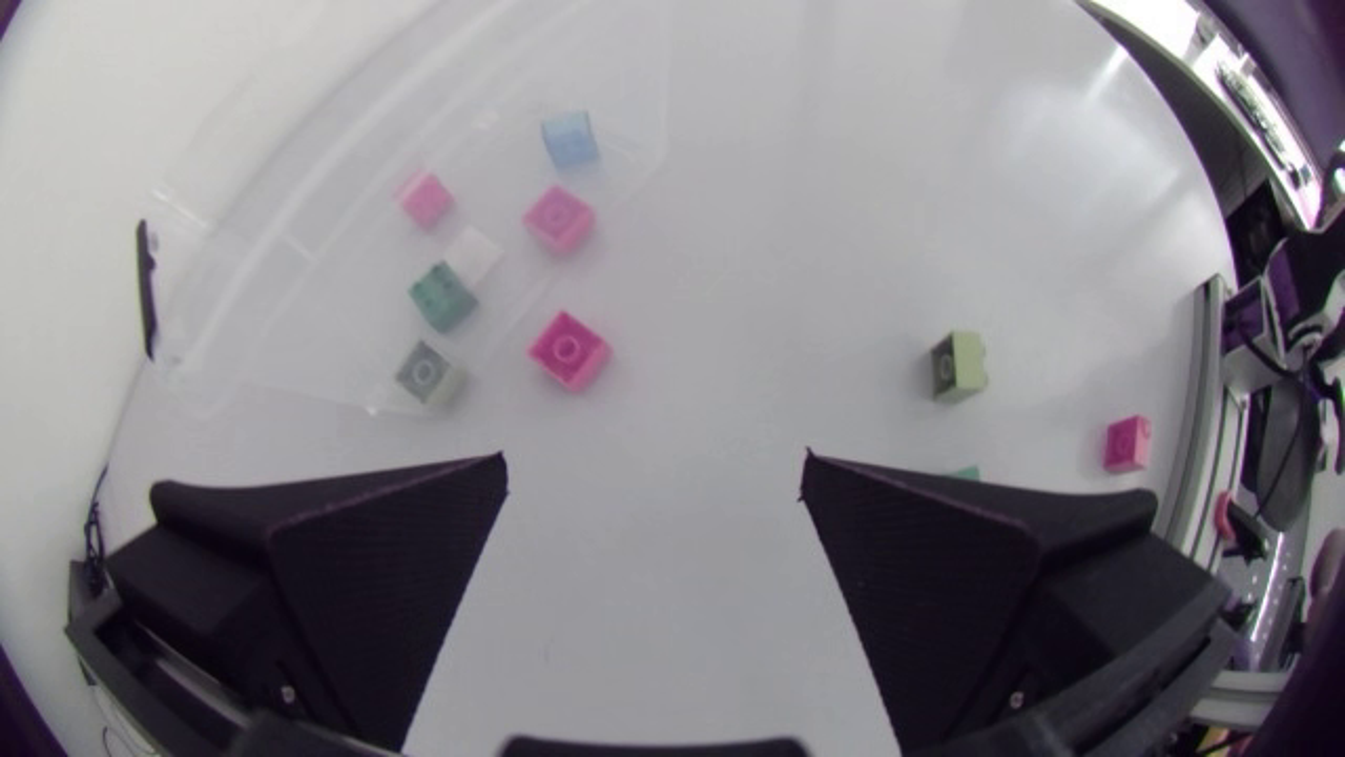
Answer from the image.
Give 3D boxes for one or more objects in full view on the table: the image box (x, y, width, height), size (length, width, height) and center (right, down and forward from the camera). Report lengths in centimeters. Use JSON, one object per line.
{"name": "bright pink toy block", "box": [527, 311, 85, 80], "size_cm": [3.6, 3.2, 2.1], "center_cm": [-5.3, -1.2, 25.3]}
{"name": "bright pink toy block", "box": [523, 185, 72, 69], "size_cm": [3.6, 3.4, 2.6], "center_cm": [-6.6, -9.1, 27.3]}

